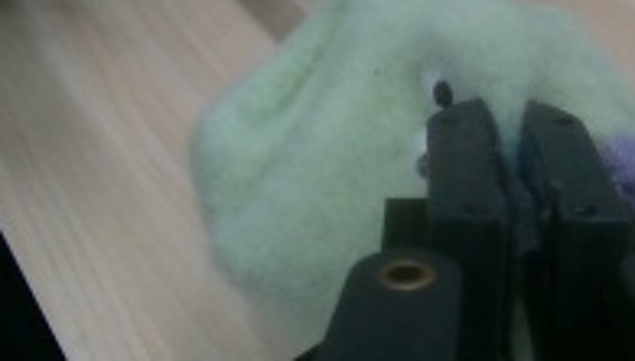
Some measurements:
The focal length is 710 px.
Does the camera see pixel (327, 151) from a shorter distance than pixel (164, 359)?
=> Yep.
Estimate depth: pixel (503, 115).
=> 11.5 centimeters.
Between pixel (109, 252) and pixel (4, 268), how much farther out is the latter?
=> 8.4 centimeters.
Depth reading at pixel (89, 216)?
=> 21.4 centimeters.
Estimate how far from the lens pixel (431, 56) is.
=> 13.6 centimeters.
